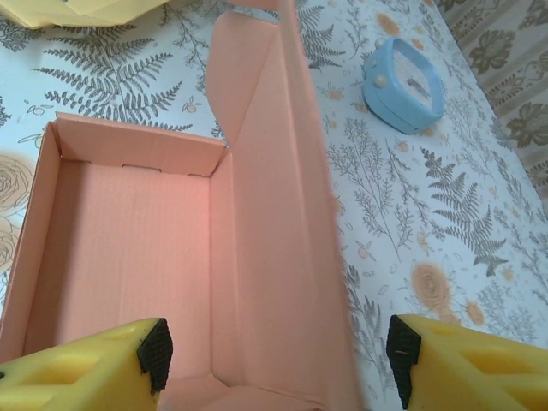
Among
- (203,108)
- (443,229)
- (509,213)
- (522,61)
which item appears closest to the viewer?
(203,108)

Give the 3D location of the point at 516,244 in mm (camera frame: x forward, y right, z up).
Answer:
(390, 284, -46)

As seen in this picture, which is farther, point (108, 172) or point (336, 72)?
point (336, 72)

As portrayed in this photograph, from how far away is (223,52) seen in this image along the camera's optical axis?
17.1 centimetres

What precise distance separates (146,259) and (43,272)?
56mm

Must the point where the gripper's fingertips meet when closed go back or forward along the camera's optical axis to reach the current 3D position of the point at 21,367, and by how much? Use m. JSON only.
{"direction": "back", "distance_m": 0.028}

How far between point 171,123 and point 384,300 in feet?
0.738

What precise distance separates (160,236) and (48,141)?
85 millimetres

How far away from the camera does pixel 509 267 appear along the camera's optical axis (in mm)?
367

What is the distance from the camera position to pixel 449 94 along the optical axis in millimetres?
463

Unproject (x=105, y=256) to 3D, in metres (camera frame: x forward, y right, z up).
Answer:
(0.203, -0.104, -0.031)

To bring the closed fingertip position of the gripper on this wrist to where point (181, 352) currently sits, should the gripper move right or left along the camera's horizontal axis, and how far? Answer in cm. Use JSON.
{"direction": "left", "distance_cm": 5.8}

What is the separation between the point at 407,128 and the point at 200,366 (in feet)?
1.028

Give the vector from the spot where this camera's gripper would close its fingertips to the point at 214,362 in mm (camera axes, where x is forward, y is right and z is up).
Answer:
(108, -39, -59)

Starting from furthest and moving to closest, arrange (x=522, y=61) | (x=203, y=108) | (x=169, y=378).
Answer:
(x=522, y=61) > (x=203, y=108) > (x=169, y=378)

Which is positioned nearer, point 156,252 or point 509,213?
point 156,252

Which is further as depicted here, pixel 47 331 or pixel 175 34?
pixel 175 34

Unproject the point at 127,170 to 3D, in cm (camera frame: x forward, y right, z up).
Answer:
(23.0, -10.3, 2.4)

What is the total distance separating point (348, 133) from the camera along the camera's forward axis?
0.342 m

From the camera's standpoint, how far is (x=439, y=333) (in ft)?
0.251

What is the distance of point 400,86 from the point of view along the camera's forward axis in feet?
1.084

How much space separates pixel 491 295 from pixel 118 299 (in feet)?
1.133

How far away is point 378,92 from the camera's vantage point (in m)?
0.342

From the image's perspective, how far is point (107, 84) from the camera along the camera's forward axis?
9.89 inches

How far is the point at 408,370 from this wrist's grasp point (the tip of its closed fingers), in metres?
0.034

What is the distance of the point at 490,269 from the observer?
353 millimetres

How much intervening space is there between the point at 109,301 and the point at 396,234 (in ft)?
0.800
